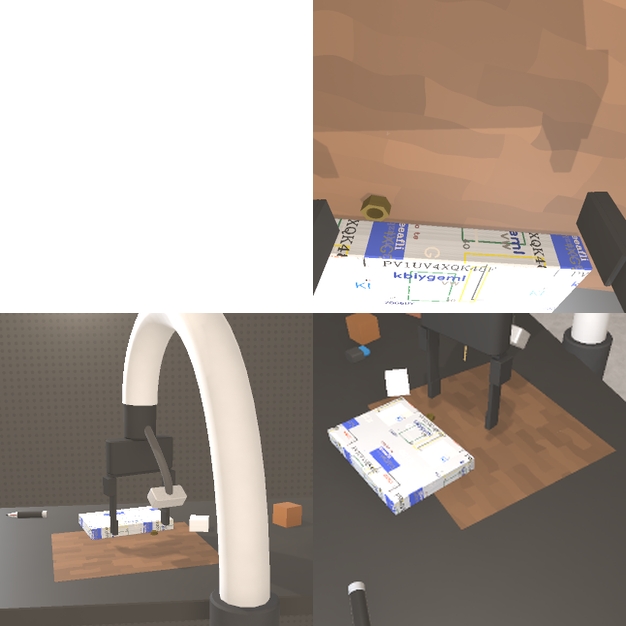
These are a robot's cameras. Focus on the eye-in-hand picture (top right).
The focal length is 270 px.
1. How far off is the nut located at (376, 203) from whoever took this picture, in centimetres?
13.8 centimetres
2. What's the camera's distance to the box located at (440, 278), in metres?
0.157 metres
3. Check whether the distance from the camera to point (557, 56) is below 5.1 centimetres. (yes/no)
no
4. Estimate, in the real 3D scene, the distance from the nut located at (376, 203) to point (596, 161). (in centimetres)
11.2 centimetres
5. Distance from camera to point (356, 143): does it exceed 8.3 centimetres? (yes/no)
yes
